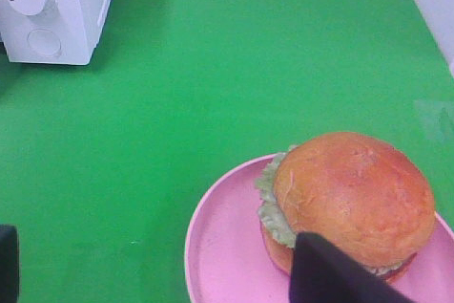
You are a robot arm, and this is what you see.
Prompt: What's the lateral misalignment of the pink plate at <238, 292> relative to the jaws (cm)? Digits only. Count left as positive.
Response: -6.4

Prompt: Before grasping the round button at <43, 40>, should you move the gripper right?
Response: no

Prompt: Which way, up or down in the wrist camera picture, should the jaws move so they point straight at the pink plate at <238, 292>?
Response: down

Prompt: The burger at <344, 187>, left or right of the fingertips, and how much (cm)? Digits only. Count left as positive.
Response: -12.1

Prompt: how far do the fingers have to go forward to get to the burger at <344, 187>
Answer in cm. Digits only.
Response: 16.9

